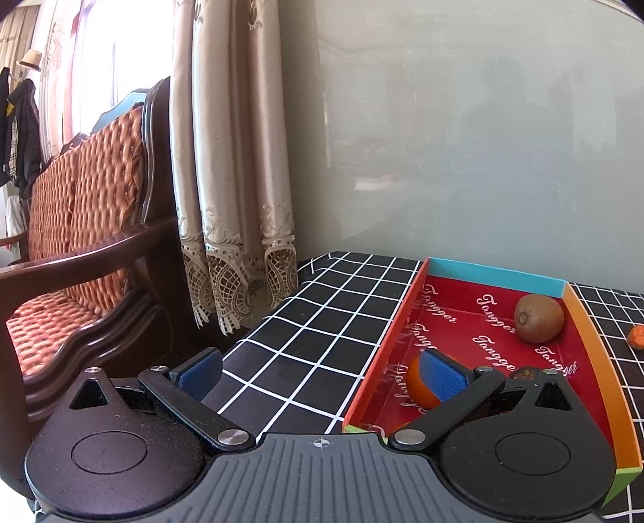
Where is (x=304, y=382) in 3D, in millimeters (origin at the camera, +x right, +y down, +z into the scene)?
(-14, 84, 232)

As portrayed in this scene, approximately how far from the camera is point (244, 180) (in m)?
0.491

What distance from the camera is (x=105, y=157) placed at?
570 millimetres

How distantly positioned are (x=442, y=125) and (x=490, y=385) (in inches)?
18.03

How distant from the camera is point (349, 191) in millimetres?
528

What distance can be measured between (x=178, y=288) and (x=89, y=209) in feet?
1.320

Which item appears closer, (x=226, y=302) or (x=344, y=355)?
(x=344, y=355)

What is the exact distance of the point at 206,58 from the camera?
360 mm

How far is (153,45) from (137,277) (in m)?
0.819

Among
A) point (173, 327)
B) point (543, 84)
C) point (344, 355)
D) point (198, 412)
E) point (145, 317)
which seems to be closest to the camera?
point (198, 412)

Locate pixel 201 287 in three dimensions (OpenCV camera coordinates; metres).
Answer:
(-0.218, 0.017, 0.516)

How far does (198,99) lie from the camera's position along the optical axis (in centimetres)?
38.6

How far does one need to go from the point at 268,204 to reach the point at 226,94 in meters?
0.208

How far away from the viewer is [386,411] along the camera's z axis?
0.196 m

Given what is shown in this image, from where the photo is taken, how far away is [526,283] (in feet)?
0.878

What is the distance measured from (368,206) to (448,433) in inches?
19.36

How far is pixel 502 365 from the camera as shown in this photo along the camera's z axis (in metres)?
0.224

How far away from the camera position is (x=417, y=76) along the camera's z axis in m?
0.395

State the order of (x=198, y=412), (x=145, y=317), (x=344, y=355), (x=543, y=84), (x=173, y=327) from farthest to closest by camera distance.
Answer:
(x=173, y=327) > (x=145, y=317) > (x=543, y=84) > (x=344, y=355) > (x=198, y=412)

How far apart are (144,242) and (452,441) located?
569 mm

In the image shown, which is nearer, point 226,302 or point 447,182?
point 447,182

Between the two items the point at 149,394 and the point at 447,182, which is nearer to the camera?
the point at 149,394

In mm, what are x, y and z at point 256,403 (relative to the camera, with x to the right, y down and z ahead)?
(-50, 95, 211)
